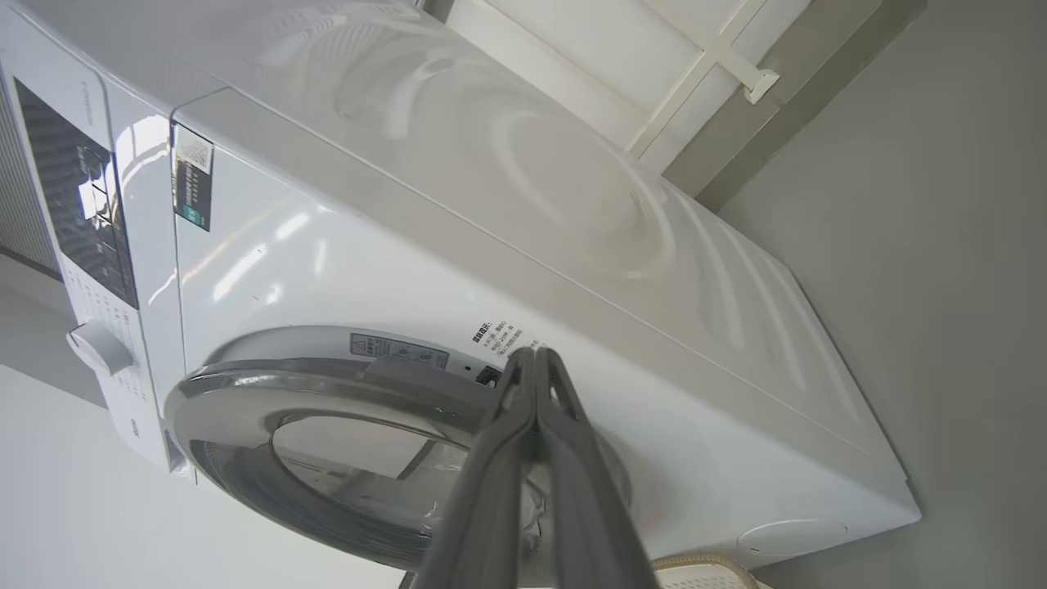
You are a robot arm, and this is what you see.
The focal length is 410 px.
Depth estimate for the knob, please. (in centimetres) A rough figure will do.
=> 34 cm
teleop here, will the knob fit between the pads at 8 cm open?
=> yes
